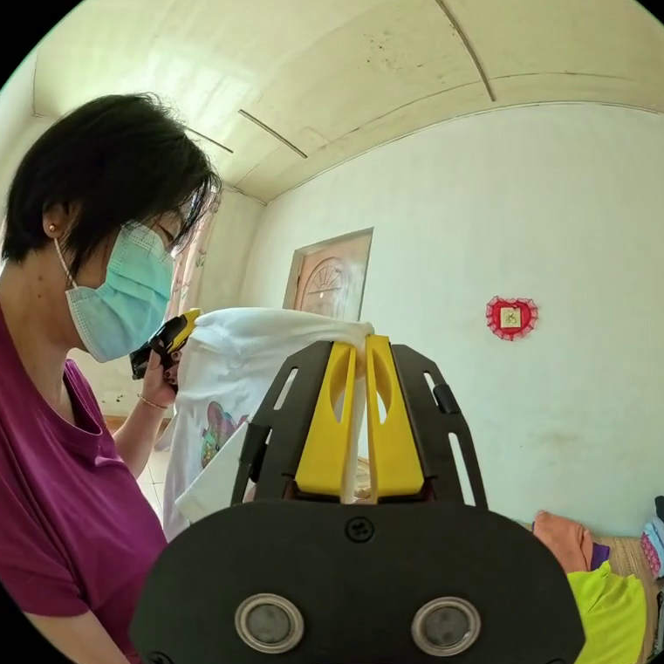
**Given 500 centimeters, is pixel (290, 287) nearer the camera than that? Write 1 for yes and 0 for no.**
1

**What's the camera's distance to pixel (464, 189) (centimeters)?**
128.1 centimeters

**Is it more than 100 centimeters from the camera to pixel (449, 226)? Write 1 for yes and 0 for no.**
1

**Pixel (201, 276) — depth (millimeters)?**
2830 millimeters

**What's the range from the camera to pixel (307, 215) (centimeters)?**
245.9 centimeters

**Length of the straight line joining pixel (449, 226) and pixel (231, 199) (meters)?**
2.881 meters

